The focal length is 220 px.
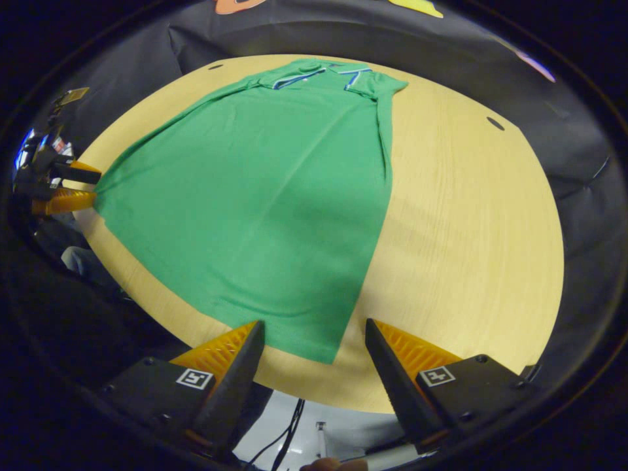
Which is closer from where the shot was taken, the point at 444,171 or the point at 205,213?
the point at 205,213

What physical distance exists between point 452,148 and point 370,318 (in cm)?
26.4

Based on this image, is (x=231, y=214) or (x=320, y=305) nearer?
(x=320, y=305)

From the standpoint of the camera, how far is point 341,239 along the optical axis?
16.6cm

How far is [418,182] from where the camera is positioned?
0.626ft

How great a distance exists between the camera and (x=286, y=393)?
12.1 cm

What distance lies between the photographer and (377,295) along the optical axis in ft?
0.487

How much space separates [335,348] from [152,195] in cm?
25.8

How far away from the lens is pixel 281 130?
218mm

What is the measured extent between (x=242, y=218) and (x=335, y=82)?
0.335m

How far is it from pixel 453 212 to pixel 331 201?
4.92 inches

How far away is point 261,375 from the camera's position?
0.418ft

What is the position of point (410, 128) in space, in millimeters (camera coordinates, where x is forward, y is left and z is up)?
(231, -132, 166)

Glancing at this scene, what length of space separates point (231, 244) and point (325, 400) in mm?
167

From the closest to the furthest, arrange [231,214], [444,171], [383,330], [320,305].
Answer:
[383,330] < [320,305] < [231,214] < [444,171]

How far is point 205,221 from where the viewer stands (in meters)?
0.174

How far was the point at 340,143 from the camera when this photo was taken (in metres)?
0.208

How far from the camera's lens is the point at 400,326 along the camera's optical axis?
0.454 feet

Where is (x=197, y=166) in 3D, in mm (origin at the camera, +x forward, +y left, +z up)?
(199, 131, 89)

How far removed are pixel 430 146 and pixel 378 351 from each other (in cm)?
25.9

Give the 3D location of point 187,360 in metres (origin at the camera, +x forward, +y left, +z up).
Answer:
(0.078, 0.068, -0.076)

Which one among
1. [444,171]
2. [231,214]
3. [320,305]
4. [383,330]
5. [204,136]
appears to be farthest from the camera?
[204,136]

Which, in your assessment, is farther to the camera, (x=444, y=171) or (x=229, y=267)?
(x=444, y=171)
